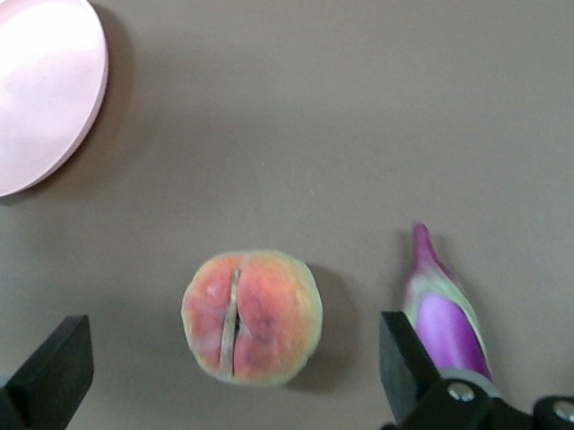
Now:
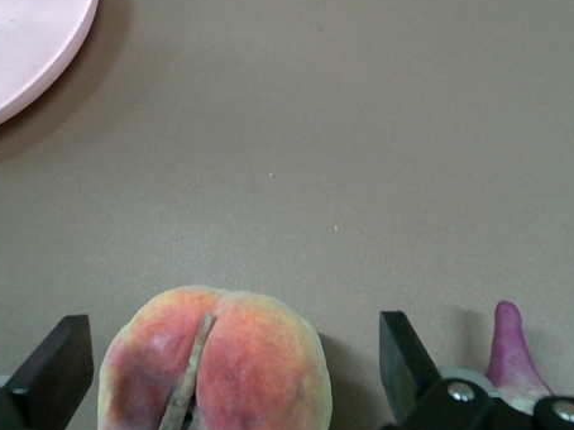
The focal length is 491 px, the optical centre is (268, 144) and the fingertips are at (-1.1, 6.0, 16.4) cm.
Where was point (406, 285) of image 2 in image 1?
[361, 221]
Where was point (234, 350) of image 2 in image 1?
[254, 286]
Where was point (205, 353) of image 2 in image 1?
[239, 291]
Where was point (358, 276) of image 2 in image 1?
[330, 221]
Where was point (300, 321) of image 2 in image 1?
[292, 262]
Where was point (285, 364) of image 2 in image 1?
[284, 288]
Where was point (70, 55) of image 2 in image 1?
[100, 99]
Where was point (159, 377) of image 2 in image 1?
[215, 309]
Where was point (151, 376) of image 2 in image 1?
[211, 309]
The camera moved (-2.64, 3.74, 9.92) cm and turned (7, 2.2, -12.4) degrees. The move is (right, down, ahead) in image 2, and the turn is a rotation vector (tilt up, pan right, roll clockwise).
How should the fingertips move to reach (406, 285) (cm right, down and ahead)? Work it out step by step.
Same point in image 1: (361, 221)
Lens distortion: small
Corrected for the turn = (361, 221) rotated by (-7, -2.2, 12.4) degrees = (319, 300)
Shift in x = 319 - 406 = -87 px
Pixels from centre = 319 - 268 = 51 px
Depth = (focal length * move right - pixels from centre * move ahead) / shift = (491 * (-2.64) - 51 * 9.92) / (-87) = (-1296.24 - 505.92) / (-87) = -1802.16 / (-87) = 20.7 cm
Right of the camera = (x - centre x) * depth / focal length = (406 - 268) * 20.7 / 491 = 5.8 cm
Down from the camera = (y - centre y) * depth / focal length = (285 - 144) * 20.7 / 491 = 5.9 cm
Offset = (right, down, depth) - fingertips = (5.8, 5.9, 20.7) - (-1.1, 6.0, 16.4) = (6.9, -0.1, 4.3) cm
Would closing now pinch that exact spot? no
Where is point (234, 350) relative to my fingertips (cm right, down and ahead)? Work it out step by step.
Same point in image 1: (254, 286)
Lens distortion: small
Corrected for the turn = (254, 286) rotated by (-7, -2.2, 12.4) degrees = (196, 345)
Shift in x = 196 - 234 = -38 px
Pixels from centre = 196 - 268 = -72 px
Depth = (focal length * move right - pixels from centre * move ahead) / shift = (491 * (-2.64) - (-72) * 9.92) / (-38) = (-1296.24 - (-714.24)) / (-38) = -582 / (-38) = 15.3 cm
Right of the camera = (x - centre x) * depth / focal length = (234 - 268) * 15.3 / 491 = -1.1 cm
Down from the camera = (y - centre y) * depth / focal length = (350 - 144) * 15.3 / 491 = 6.4 cm
Offset = (right, down, depth) - fingertips = (-1.1, 6.4, 15.3) - (-1.1, 6.0, 16.4) = (0.0, 0.4, -1.1) cm
Would closing now pinch that exact spot? yes
